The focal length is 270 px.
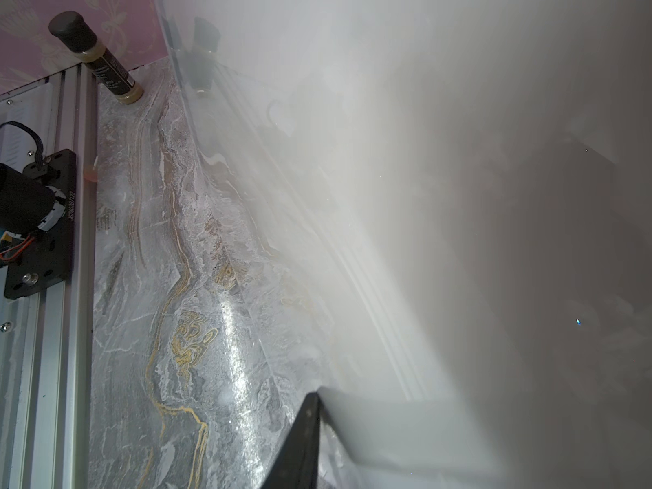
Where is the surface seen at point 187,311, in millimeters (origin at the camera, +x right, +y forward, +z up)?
(-144, 304, -66)

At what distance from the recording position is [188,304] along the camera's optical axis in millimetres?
307

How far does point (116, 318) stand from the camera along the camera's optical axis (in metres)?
0.318

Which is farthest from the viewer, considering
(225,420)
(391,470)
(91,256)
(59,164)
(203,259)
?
(59,164)

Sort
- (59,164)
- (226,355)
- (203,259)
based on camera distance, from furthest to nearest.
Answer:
(59,164)
(203,259)
(226,355)

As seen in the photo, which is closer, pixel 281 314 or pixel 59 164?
pixel 281 314

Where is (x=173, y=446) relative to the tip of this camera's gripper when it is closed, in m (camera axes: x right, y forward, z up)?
(-0.143, 0.164, -0.118)

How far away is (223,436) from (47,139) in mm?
496

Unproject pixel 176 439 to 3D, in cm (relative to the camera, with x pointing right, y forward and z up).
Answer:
(-13.3, 26.1, -16.3)

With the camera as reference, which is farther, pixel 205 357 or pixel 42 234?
pixel 42 234

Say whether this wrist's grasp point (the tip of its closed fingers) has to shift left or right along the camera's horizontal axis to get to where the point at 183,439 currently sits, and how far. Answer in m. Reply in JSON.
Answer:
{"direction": "left", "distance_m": 0.135}

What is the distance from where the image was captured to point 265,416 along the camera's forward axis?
0.252 metres

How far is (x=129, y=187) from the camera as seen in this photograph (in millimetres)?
388

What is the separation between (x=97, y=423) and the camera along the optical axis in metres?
0.281

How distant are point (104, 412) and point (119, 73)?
41.9 centimetres

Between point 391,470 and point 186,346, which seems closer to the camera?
point 391,470

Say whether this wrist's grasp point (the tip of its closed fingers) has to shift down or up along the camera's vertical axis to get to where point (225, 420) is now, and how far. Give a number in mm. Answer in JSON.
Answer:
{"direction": "down", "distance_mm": 98}

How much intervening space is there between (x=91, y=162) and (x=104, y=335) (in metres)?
0.245

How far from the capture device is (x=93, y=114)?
0.463m

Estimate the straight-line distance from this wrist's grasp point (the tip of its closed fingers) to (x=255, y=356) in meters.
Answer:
0.200

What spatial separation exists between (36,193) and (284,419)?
0.388 m

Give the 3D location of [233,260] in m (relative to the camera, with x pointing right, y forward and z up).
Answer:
(-0.100, 0.313, -0.016)

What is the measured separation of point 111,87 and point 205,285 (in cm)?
34.6

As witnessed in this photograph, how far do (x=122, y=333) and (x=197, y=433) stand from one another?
13.1 centimetres

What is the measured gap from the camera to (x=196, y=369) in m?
0.280

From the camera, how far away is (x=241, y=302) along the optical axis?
0.296 m

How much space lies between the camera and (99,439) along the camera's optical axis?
275 mm
